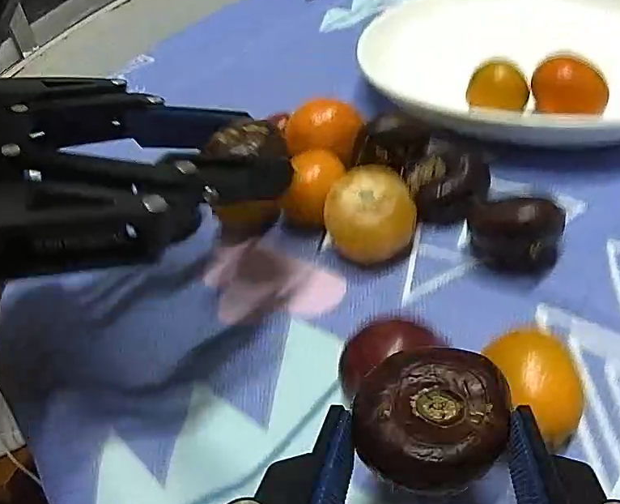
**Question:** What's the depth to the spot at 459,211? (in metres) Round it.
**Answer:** I'd say 0.23 metres.

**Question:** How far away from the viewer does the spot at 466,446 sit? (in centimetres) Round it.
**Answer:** The depth is 10 centimetres.

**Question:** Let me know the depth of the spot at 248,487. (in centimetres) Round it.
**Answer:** It's roughly 16 centimetres from the lens.

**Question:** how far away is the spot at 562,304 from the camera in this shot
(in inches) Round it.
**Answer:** Estimated at 7 inches.

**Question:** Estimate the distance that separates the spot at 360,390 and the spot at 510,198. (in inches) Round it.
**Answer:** About 4 inches.

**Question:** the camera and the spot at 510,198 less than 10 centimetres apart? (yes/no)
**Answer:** no

